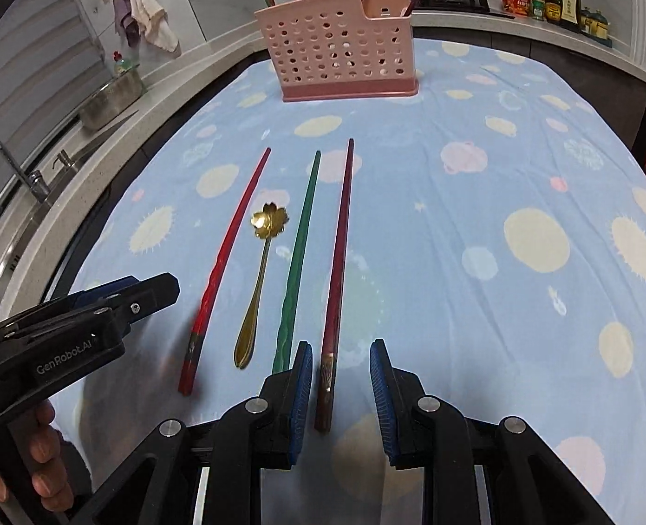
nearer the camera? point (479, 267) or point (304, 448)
Point (304, 448)
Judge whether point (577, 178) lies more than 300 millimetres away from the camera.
No
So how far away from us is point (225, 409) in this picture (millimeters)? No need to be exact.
About 139 millimetres
